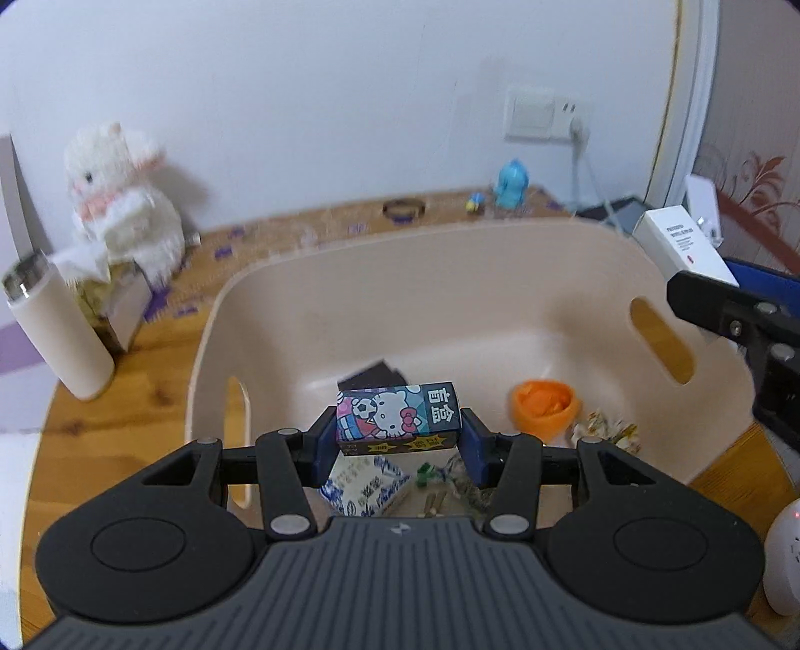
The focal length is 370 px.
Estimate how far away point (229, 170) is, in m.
0.468
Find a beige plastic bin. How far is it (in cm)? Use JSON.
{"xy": [484, 308], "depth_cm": 30.6}
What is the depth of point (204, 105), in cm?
38.9
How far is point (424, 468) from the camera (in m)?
0.247
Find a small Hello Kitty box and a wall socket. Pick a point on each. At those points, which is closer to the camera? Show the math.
Small Hello Kitty box: at (401, 418), depth ≈ 14.0 cm
Wall socket: at (537, 113), depth ≈ 52.1 cm
Compare the depths: 14.0 < 52.1
Closer: small Hello Kitty box
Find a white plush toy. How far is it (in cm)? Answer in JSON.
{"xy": [120, 211], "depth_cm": 33.4}
